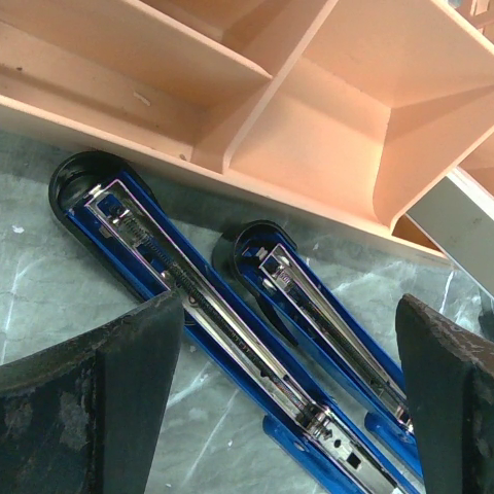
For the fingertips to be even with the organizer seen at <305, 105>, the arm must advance 76 mm.
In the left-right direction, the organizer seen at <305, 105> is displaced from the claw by 5 mm right.
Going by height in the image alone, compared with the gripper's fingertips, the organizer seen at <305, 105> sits higher.
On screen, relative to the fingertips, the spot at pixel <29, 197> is higher.
